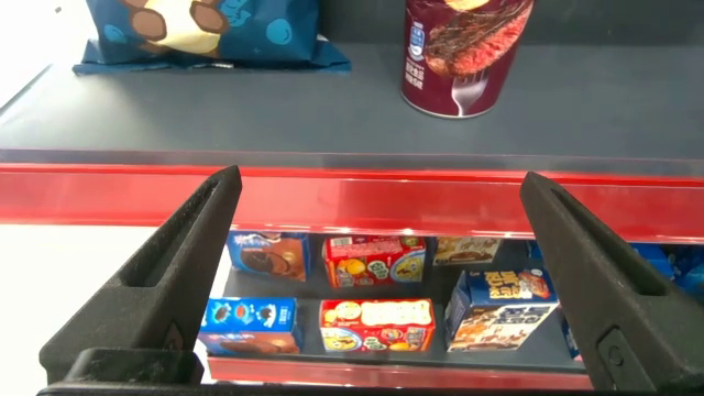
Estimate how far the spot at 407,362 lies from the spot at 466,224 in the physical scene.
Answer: Taking depth into account, the spot at 466,224 and the spot at 407,362 are 34.1 cm apart.
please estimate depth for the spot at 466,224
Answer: The distance from the camera to the spot at 466,224 is 21.8 cm.
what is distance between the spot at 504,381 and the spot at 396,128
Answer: Going straight from the spot at 504,381 to the spot at 396,128 covers 42.9 cm.
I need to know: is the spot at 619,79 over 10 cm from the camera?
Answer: Yep.
